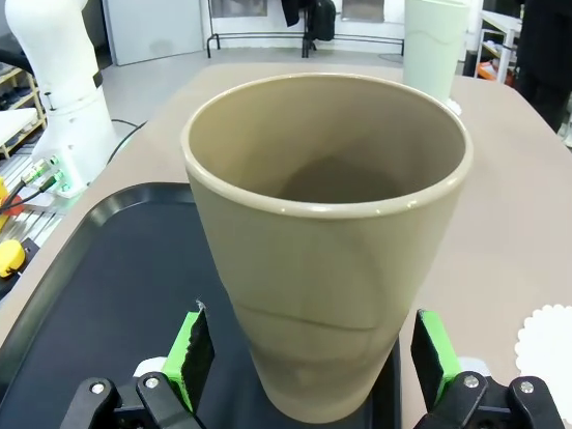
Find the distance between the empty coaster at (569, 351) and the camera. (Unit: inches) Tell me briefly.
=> Close to 7.8 inches.
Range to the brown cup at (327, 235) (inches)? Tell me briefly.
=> 3.1 inches or so.
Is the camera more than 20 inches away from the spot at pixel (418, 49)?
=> No.
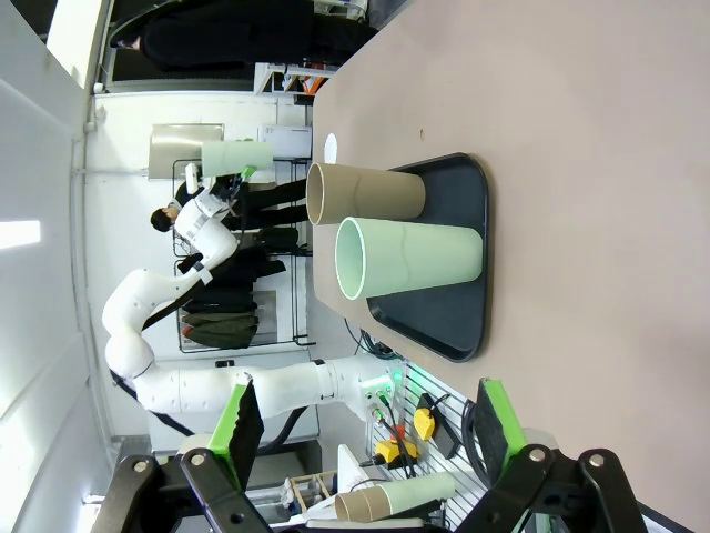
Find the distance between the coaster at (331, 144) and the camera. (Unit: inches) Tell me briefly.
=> Close to 37.3 inches.
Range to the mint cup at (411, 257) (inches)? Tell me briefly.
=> 16.0 inches or so.
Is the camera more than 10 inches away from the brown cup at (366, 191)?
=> Yes.
